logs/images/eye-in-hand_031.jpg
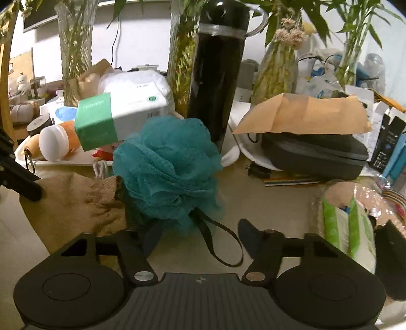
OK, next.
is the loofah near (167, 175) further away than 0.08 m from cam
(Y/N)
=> Y
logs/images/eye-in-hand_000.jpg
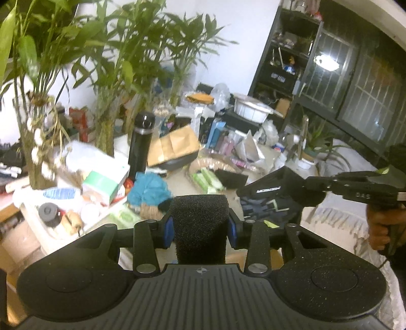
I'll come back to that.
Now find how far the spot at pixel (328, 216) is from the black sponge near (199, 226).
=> 1.623 m
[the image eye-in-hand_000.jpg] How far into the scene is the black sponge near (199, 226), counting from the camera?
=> 0.121 m
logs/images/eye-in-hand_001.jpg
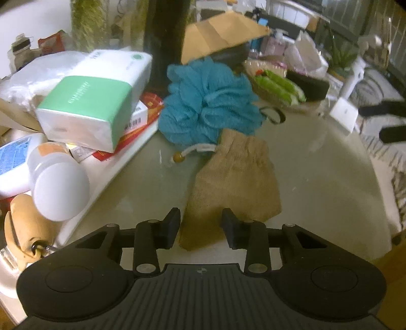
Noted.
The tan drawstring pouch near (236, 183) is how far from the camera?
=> 0.181 m
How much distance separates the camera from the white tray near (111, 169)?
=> 0.176 m
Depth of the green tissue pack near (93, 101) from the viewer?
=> 0.140 m
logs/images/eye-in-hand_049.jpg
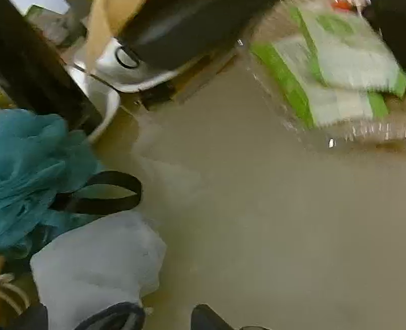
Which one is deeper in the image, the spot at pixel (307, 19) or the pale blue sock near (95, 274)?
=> The spot at pixel (307, 19)
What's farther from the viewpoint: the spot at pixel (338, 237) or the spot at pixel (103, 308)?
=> The spot at pixel (338, 237)
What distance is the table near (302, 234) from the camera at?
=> 0.197 m
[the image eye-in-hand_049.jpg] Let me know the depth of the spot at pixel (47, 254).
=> 0.196 m
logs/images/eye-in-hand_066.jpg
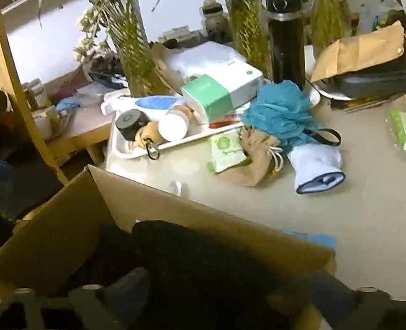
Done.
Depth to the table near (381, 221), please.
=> 0.371 m
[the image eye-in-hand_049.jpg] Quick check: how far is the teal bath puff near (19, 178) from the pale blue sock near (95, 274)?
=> 0.090 m
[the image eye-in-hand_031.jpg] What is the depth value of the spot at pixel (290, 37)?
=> 0.205 m
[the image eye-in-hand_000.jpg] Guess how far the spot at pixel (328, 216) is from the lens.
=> 1.288 m
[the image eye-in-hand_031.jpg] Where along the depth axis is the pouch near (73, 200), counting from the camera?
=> 0.137 m
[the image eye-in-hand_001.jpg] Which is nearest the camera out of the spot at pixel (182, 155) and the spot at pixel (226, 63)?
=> The spot at pixel (182, 155)
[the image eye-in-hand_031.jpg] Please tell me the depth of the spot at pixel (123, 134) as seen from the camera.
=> 0.240 m
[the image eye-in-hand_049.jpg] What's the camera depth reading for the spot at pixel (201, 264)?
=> 0.212 m
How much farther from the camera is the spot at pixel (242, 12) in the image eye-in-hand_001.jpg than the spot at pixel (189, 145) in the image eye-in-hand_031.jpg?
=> 0.301 m
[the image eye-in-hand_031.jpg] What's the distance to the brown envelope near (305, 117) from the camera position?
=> 0.230 m
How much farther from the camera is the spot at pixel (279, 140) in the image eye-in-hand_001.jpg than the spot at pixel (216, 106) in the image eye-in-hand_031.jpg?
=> 0.041 m
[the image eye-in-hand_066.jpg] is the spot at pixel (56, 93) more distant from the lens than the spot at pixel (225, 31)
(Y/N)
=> Y
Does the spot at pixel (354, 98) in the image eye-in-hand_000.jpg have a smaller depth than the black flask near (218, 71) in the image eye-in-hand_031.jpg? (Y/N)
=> N
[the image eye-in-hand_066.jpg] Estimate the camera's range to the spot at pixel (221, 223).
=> 0.232 m
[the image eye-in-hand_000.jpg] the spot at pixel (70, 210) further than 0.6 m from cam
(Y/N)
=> N
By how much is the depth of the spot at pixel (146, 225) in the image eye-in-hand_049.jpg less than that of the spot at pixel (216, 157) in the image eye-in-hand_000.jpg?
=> 0.642 m
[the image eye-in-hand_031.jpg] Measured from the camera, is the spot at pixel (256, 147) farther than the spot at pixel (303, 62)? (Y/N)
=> N
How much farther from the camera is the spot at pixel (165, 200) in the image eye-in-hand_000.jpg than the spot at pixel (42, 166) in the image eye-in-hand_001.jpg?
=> 0.390 m
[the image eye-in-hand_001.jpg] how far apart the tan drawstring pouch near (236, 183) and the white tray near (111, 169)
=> 0.126 m
